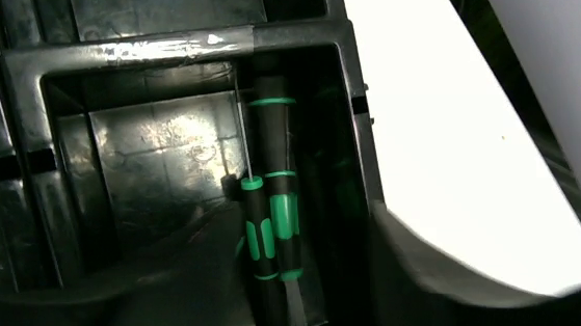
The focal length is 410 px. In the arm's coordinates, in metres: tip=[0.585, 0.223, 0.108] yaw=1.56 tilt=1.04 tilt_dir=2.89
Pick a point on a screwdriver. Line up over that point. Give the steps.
Screwdriver: at (274, 322)
Spot straight below the gripper: (269, 211)
Gap right in the image ~ 0.009 m
Gap up in the image ~ -0.057 m
Image right, in the arm's axes = (cos(yaw), sin(yaw)) = (cos(1.56), sin(1.56)) = (0.011, 1.000)
Image up, in the arm's axes = (-sin(yaw), cos(yaw)) = (-1.000, 0.011)
Move = gap right * image right + gap up * image up = 0.009 * (0.011, 1.000) + (-0.057) * (-1.000, 0.011) = (0.057, 0.008) m
New position = tip + move = (0.585, 0.223) + (0.057, 0.008) = (0.642, 0.231) m
Length of the move = sqrt(0.057**2 + 0.008**2) = 0.058 m
Lined up to begin with (within 0.02 m)? 0.058 >= 0.02, so no
